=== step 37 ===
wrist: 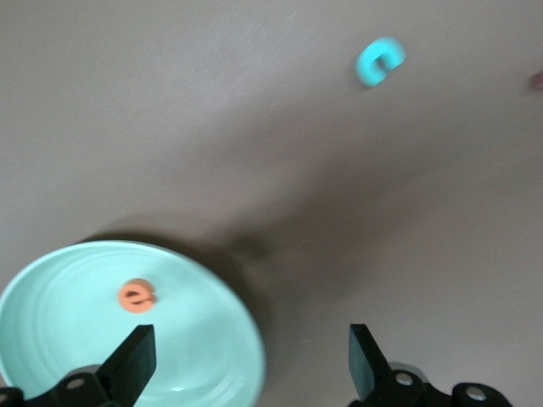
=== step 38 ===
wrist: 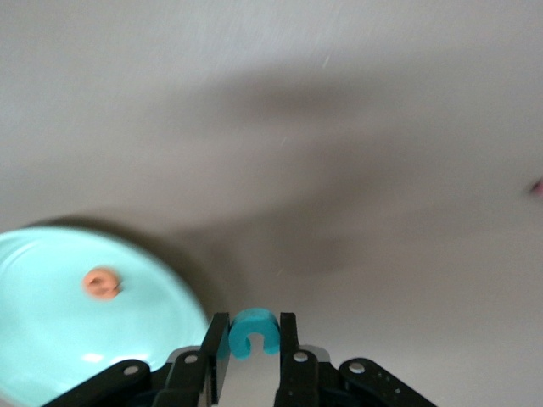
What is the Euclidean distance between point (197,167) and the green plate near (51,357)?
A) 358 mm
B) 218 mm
B
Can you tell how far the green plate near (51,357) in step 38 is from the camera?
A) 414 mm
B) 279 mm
B
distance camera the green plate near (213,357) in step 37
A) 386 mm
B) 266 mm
B
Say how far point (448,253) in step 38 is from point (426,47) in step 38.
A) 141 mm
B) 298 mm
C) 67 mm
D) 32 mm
A
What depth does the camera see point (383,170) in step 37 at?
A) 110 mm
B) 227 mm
B
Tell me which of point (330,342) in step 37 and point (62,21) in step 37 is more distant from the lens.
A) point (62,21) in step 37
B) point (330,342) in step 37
B
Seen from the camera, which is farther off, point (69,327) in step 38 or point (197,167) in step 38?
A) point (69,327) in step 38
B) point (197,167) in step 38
A
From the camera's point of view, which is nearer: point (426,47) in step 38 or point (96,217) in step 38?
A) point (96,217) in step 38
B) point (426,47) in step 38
B
